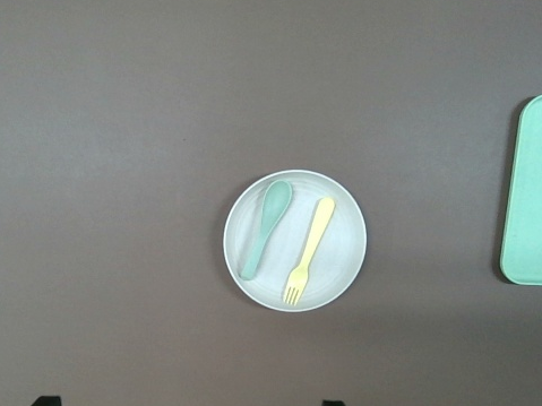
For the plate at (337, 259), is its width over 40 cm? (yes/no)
no

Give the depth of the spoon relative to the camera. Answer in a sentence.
It's about 61.1 cm away.

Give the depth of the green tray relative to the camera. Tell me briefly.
Estimated at 61.9 cm.

